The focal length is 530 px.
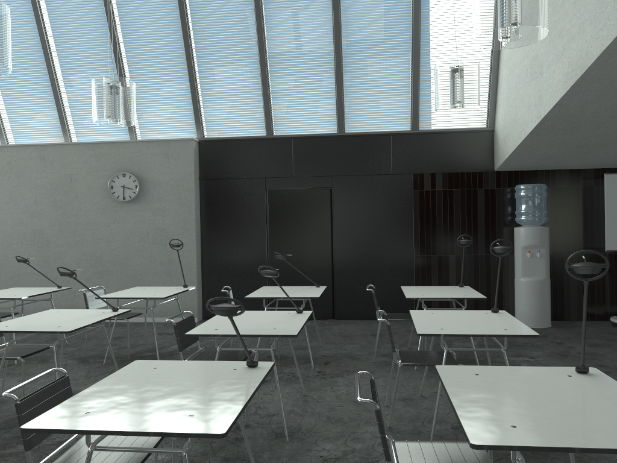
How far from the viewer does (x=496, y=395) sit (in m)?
2.03

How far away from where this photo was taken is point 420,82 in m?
6.98

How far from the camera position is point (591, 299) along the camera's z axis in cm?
694

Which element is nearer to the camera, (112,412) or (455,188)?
(112,412)

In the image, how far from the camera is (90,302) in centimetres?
545

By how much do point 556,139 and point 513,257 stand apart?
1858 mm

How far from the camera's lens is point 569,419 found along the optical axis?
178 cm

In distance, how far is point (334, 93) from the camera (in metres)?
7.17

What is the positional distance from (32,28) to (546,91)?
21.5ft

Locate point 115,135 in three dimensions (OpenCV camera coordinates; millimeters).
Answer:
(-2775, -1381, 7679)

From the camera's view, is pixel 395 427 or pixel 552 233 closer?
pixel 395 427

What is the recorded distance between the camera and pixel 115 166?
7.45 metres

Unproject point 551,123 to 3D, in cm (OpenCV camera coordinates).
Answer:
(238, -106, 524)

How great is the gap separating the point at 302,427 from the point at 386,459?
171 centimetres

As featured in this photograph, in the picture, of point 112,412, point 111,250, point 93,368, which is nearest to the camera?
point 112,412

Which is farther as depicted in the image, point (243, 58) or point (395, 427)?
point (243, 58)

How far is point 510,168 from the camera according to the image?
22.7 ft

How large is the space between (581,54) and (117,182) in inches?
228

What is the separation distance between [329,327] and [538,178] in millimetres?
3352

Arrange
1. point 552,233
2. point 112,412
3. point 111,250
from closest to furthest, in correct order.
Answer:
point 112,412 < point 552,233 < point 111,250

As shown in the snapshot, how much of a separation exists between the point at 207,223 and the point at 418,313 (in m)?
4.30

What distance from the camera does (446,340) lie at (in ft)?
19.5

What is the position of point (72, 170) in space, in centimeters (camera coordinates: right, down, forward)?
(-332, -86, 752)
